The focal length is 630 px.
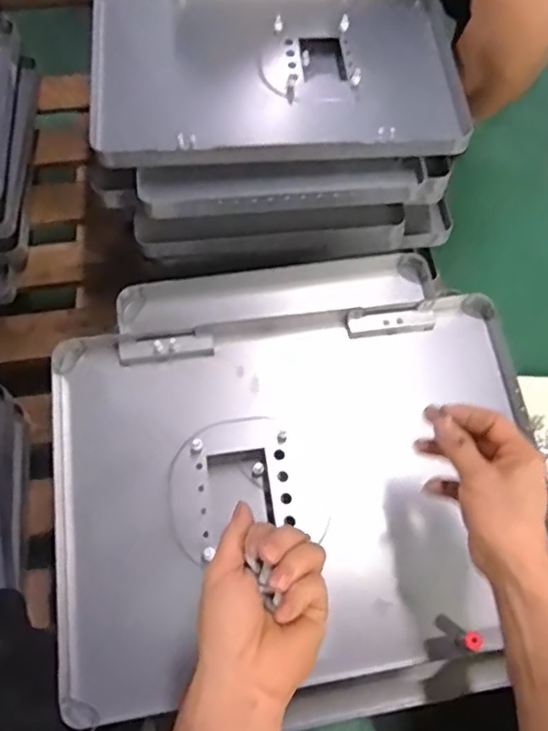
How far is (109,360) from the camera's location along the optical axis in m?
0.65

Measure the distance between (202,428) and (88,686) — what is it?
0.25 metres

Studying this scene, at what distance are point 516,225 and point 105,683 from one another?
110.9cm

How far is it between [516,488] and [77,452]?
412 millimetres

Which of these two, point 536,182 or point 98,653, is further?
point 536,182

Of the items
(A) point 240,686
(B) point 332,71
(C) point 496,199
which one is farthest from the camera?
(C) point 496,199

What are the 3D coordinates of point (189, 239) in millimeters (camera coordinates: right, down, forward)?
(-108, -160, 822)

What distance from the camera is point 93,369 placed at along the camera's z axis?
0.65 metres

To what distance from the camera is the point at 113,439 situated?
0.63 m

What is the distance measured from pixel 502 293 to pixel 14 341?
0.85m

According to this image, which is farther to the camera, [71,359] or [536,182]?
[536,182]

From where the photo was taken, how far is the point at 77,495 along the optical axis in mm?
604

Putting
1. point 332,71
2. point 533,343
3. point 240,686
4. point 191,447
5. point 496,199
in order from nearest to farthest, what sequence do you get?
point 240,686
point 191,447
point 332,71
point 533,343
point 496,199

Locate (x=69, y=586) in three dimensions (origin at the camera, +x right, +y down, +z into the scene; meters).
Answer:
(-0.184, 0.199, 0.568)

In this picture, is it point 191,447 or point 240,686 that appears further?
point 191,447

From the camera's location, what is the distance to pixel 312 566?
407 mm

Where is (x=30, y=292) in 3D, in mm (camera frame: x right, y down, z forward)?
(-384, -114, 1029)

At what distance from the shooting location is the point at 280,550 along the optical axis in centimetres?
40.2

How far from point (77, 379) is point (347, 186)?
39.5 cm

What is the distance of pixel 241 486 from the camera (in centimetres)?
62.3

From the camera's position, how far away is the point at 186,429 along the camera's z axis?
0.62 meters

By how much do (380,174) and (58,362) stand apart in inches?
17.43

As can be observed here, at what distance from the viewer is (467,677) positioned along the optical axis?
549 millimetres
